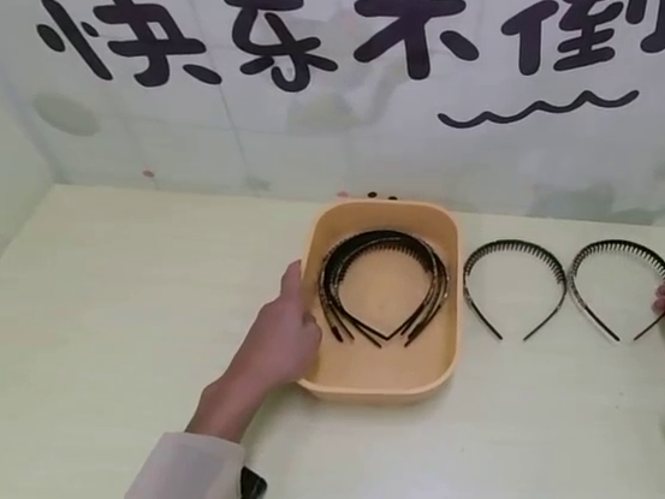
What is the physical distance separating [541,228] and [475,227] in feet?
0.272

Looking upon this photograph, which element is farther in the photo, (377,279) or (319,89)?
(377,279)

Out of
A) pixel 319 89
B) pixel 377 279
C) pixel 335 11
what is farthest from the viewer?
pixel 377 279

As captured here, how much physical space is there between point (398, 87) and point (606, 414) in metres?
0.413

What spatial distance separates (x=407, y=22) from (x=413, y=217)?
0.248 meters

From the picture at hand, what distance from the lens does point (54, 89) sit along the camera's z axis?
0.641 metres

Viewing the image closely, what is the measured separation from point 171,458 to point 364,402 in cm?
18.6

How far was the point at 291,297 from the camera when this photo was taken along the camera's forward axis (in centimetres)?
57.1

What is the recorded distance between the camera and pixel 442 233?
0.638 metres

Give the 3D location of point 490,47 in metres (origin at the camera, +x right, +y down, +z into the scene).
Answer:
(0.139, -0.201, 0.486)

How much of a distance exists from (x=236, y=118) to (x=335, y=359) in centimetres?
29.1

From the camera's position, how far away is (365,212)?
66.0cm

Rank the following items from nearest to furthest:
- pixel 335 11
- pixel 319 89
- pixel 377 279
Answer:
1. pixel 335 11
2. pixel 319 89
3. pixel 377 279

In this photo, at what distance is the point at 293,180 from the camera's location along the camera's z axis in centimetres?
71.6

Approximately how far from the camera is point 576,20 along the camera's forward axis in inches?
17.47

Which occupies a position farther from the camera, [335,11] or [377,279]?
[377,279]

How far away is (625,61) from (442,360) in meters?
0.373

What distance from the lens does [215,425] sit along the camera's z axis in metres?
0.489

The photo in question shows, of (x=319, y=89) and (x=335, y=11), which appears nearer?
(x=335, y=11)

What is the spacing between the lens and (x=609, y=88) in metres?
0.513

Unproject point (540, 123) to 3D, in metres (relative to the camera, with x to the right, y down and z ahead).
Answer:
(0.217, -0.147, 0.570)

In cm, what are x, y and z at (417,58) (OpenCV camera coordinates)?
(7.7, -19.5, 51.2)

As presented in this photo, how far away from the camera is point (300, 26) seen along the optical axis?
0.501 m
